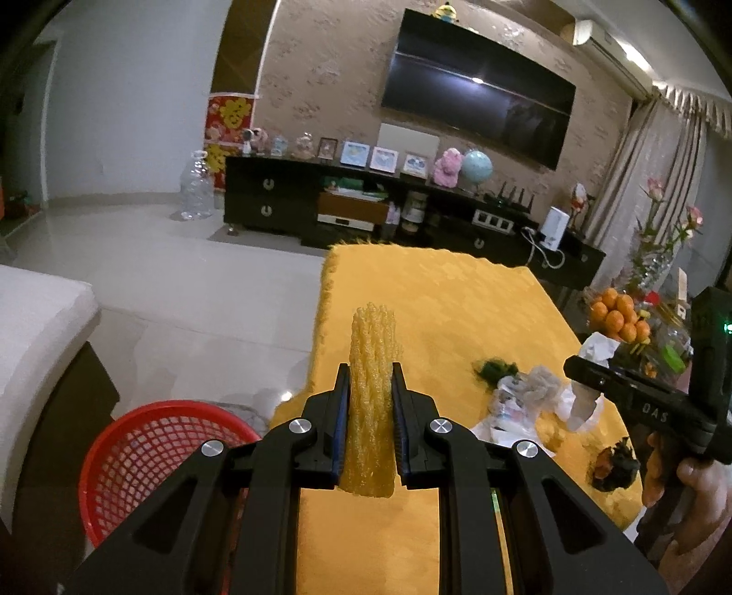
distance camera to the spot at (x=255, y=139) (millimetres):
1184
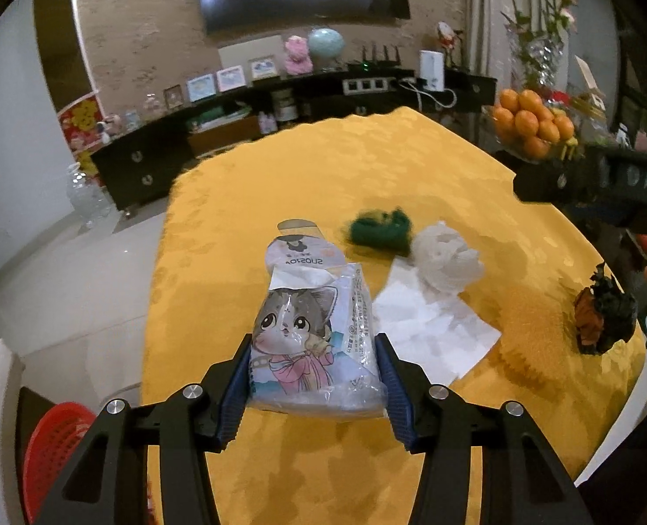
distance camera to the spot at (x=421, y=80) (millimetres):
1170
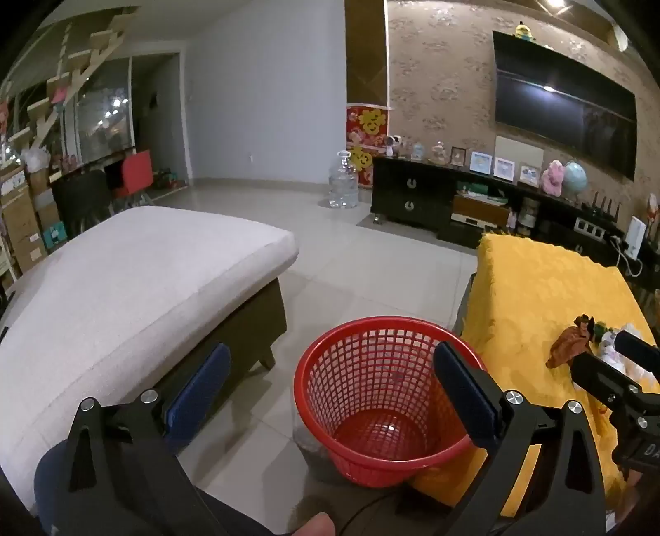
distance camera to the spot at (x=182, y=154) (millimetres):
2880
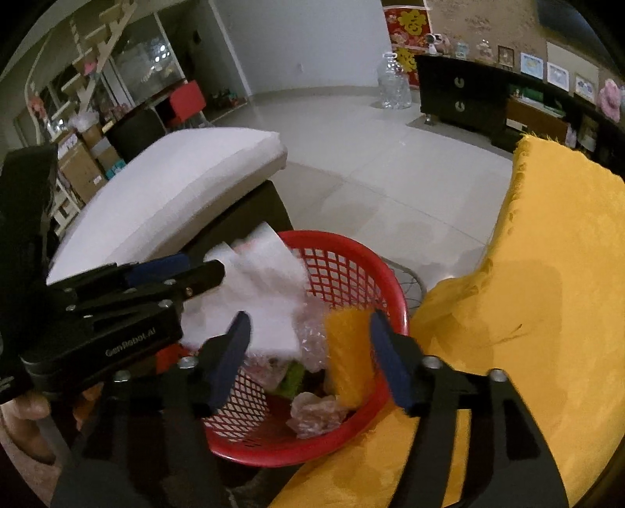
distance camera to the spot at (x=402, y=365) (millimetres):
76
